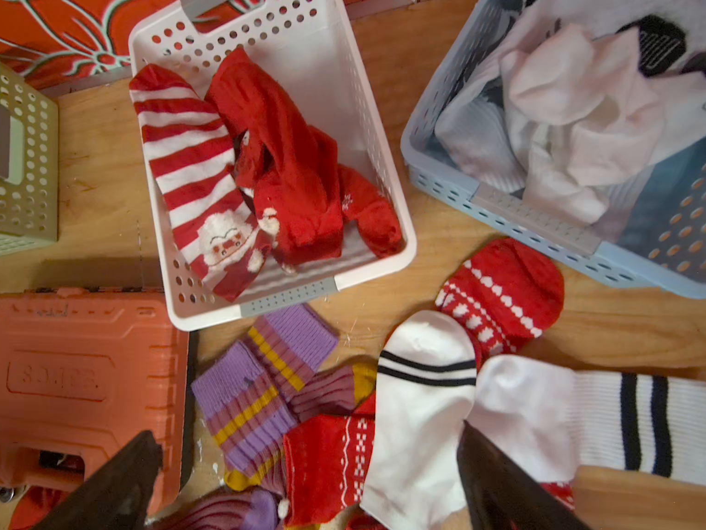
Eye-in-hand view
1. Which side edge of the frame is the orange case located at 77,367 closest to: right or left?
Left
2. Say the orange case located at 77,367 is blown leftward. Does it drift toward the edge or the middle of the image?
The edge
